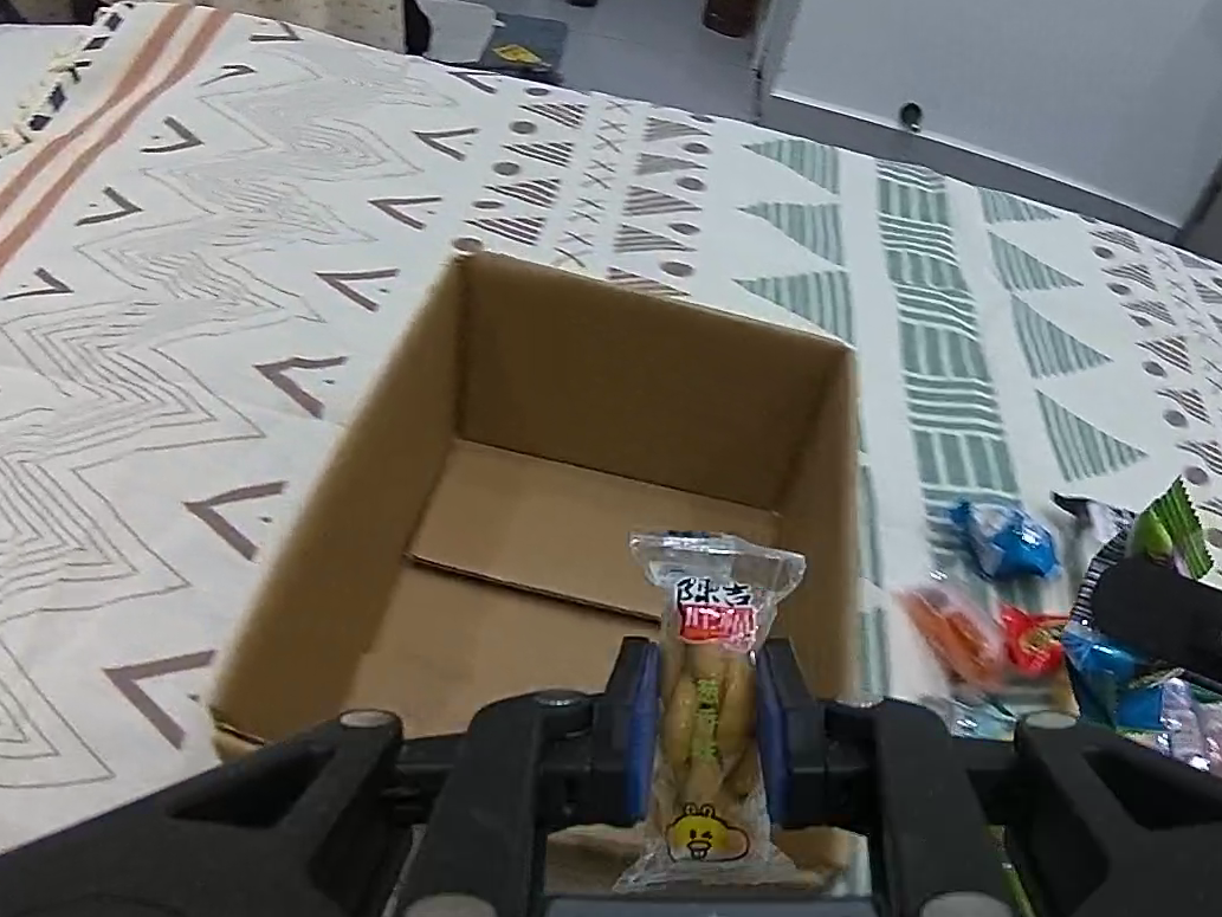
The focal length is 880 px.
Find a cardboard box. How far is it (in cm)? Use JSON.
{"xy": [543, 414], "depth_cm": 35.8}
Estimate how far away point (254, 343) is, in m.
0.390
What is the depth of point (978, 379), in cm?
49.3
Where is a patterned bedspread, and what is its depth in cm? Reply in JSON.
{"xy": [51, 441], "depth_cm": 32.1}
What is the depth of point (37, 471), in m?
0.308
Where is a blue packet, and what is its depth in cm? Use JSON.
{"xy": [1003, 537], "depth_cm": 38.2}
